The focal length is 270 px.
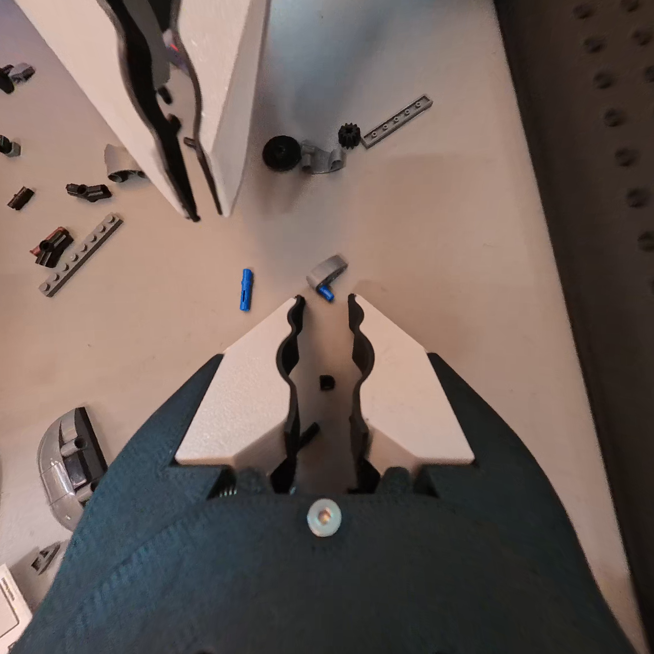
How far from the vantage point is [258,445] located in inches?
2.58

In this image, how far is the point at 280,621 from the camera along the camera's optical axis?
0.126 feet

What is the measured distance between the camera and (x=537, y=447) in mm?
136

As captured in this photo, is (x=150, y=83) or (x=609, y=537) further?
(x=609, y=537)

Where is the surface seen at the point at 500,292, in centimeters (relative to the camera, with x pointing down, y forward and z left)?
(-1.9, 14.9, -9.4)

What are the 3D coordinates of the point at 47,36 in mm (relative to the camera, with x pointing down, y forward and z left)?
(-77, 72, 74)

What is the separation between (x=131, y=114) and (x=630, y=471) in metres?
0.236

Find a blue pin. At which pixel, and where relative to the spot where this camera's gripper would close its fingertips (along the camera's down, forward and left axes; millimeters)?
(326,293), offset (-3, -3, 0)

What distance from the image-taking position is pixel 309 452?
0.145 metres

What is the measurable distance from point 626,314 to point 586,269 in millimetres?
26

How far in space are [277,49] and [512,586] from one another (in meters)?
0.272

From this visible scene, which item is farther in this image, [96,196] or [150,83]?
[96,196]

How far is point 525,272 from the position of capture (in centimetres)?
14.9

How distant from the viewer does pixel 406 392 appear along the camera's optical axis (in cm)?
7.9

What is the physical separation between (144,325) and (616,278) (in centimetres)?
24.7

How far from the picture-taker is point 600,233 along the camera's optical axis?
5.21 inches

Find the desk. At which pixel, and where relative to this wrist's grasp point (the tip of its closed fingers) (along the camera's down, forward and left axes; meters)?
[407,247], offset (-0.030, 0.005, -0.046)

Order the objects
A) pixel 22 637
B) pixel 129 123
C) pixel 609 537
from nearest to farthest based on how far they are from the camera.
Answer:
1. pixel 22 637
2. pixel 129 123
3. pixel 609 537

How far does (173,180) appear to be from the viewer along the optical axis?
0.305ft
